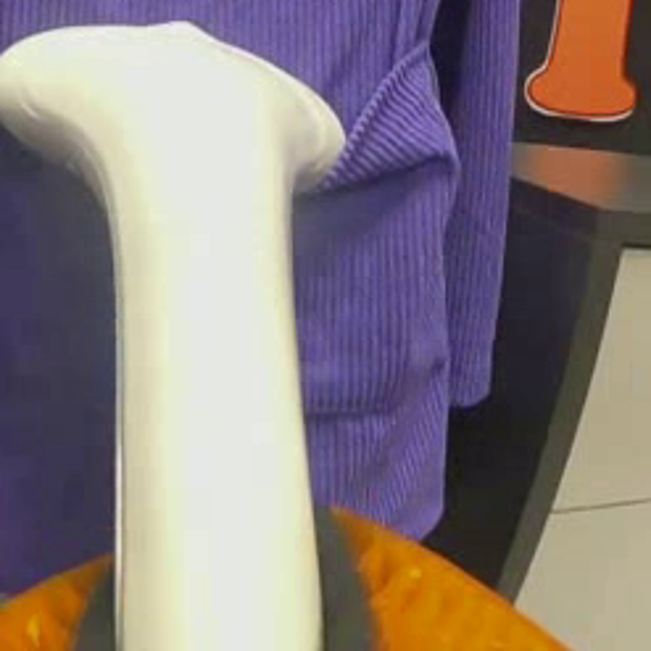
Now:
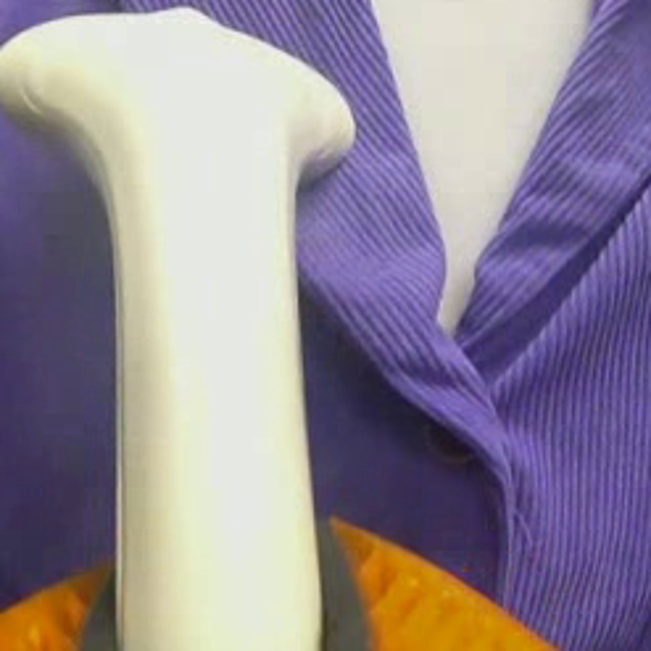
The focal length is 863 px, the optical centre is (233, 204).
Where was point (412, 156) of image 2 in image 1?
out of view
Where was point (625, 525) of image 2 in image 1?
out of view
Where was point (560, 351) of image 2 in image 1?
out of view
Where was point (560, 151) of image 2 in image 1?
out of view
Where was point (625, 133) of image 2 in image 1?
out of view
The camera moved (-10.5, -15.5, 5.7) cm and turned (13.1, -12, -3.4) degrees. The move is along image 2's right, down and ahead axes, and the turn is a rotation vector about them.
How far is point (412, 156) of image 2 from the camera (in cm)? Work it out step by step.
Match in image 1: out of view, so can't triangulate
Depth ~ 27.8 cm
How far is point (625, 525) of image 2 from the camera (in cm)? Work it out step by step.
Match in image 1: out of view, so can't triangulate
Depth ~ 24.5 cm
